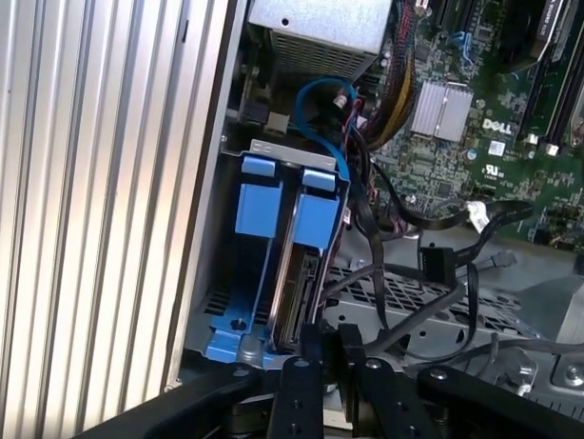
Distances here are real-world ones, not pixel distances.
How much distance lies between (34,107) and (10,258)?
14.5cm

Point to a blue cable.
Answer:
(301,106)

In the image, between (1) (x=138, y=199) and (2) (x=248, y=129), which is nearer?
(2) (x=248, y=129)

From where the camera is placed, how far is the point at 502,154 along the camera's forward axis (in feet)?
1.064

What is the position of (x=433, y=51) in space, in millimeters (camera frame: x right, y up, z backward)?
(117, 139, -308)

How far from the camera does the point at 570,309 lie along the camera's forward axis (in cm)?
26.5

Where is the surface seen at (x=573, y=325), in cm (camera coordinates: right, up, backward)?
(20.5, -7.7, -26.7)

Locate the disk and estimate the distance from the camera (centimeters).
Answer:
[295,295], 20.8 centimeters

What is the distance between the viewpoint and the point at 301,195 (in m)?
0.193

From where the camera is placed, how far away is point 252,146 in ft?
0.622

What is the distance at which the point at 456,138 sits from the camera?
1.028ft

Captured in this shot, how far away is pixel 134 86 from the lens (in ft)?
1.099

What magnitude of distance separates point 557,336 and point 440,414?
23.6 centimetres

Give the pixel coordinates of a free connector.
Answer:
(440, 266)

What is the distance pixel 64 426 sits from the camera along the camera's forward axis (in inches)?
15.45

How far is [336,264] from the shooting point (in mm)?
354

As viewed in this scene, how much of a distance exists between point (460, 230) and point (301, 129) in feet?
0.600

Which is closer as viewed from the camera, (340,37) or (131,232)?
(340,37)

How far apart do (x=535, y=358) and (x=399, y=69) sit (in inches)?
9.07

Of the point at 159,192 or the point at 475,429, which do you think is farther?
the point at 159,192
